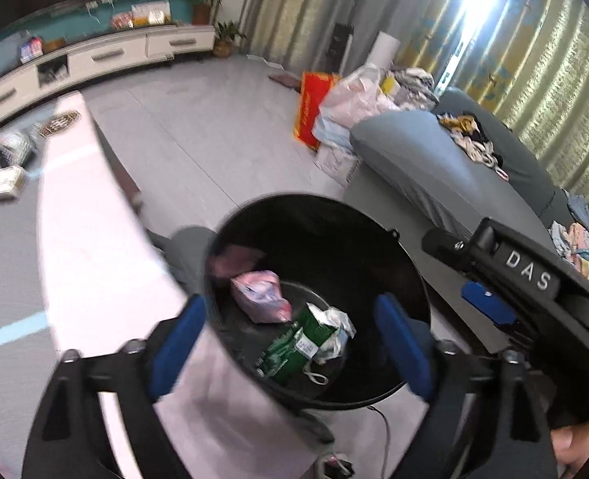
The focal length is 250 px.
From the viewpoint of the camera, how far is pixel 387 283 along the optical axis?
0.277 m

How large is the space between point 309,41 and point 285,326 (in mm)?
2233

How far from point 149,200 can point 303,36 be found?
77.30 inches

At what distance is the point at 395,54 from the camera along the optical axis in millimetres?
1184

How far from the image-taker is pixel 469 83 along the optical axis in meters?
1.052

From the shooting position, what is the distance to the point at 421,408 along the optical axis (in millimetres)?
536

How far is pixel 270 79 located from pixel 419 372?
2.096 meters

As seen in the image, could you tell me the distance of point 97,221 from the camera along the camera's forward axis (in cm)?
18.0

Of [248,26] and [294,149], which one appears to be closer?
[294,149]

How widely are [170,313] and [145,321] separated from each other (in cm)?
2.0

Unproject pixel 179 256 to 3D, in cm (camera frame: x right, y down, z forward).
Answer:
(-19.3, 3.0, 38.7)

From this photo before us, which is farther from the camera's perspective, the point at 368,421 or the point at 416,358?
the point at 368,421

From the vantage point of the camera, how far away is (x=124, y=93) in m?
1.073

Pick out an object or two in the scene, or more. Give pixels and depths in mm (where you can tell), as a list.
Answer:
- pink wrapper (262,296): 312 mm
- green carton (298,345)
- red box (312,107): 996 mm
- low pink table (93,254): 163 mm
- black round trash bin (406,278): 252 mm
- white TV cabinet (97,57)

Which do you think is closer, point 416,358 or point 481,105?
point 416,358

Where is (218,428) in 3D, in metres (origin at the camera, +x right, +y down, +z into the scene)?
(-0.049, 0.125, 0.124)

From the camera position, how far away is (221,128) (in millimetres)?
1051

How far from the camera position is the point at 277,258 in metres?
0.334
